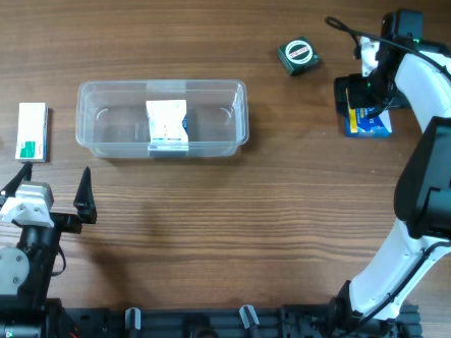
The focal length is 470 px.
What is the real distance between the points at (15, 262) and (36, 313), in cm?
10.0
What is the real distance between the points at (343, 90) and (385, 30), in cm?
13.8
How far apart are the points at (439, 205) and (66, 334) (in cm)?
56.0
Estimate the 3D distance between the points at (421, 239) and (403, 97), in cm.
37.3
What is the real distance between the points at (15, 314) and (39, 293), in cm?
4.0
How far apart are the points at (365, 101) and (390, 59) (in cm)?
17.1
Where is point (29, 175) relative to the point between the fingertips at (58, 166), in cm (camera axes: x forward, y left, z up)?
0.6, 5.0, -1.5
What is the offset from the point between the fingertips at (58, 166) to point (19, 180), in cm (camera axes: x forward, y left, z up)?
-2.4, 5.4, -2.2
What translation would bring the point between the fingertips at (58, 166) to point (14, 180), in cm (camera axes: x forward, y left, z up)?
-3.1, 6.0, -2.1
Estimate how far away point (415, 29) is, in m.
0.731
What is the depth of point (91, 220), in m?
0.727
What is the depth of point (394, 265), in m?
0.592
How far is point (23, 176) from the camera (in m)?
0.739
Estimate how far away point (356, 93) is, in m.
0.848
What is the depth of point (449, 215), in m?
0.511
